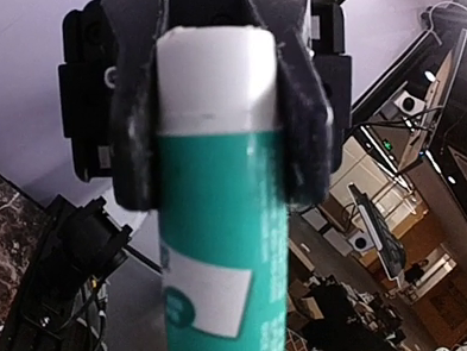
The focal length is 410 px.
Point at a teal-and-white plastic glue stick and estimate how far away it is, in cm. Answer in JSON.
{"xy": [222, 217], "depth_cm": 6.3}
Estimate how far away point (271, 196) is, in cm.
6.5
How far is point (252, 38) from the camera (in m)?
0.066
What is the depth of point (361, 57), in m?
0.671
